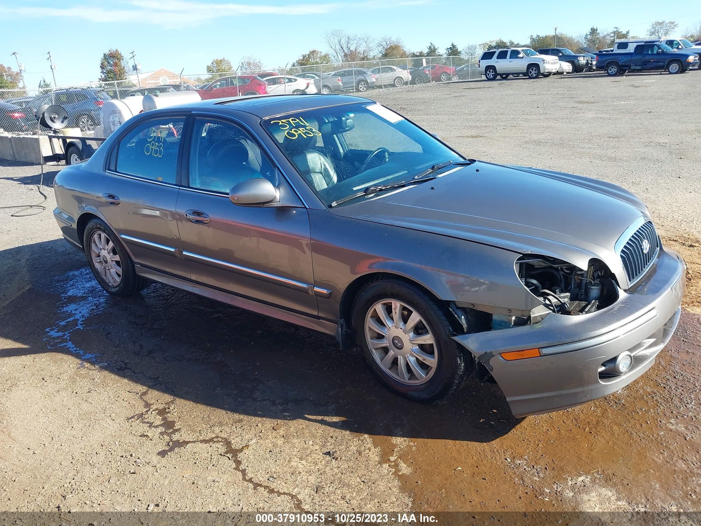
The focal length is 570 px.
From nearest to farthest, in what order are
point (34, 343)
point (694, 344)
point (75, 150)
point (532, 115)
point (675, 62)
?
1. point (694, 344)
2. point (34, 343)
3. point (75, 150)
4. point (532, 115)
5. point (675, 62)

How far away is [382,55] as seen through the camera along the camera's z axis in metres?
65.6

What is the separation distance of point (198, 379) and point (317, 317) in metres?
0.97

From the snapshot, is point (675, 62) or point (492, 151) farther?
point (675, 62)

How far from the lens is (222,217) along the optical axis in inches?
157

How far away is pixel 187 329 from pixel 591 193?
127 inches

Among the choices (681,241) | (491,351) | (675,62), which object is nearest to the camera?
(491,351)

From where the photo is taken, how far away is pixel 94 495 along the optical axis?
2959mm

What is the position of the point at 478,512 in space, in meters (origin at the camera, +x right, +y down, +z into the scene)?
(0.59, 1.14, 2.63)

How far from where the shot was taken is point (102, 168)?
5.16m

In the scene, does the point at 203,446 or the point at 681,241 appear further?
the point at 681,241

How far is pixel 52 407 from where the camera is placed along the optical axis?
3805mm

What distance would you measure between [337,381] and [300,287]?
664 millimetres

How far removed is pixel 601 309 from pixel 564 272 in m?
0.27

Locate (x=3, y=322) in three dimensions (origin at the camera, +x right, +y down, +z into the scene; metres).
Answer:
(-3.12, 0.54, 5.17)

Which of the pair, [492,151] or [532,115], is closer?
[492,151]

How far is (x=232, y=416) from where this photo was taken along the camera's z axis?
11.5ft

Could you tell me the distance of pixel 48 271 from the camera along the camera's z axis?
6.42 metres

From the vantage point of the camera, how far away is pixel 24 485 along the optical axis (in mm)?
3084

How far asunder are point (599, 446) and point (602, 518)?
1.70ft

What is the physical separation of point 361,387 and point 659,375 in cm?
185

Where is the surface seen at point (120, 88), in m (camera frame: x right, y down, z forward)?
(-9.01, -6.86, 22.55)

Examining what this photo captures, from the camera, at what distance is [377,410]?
344 centimetres
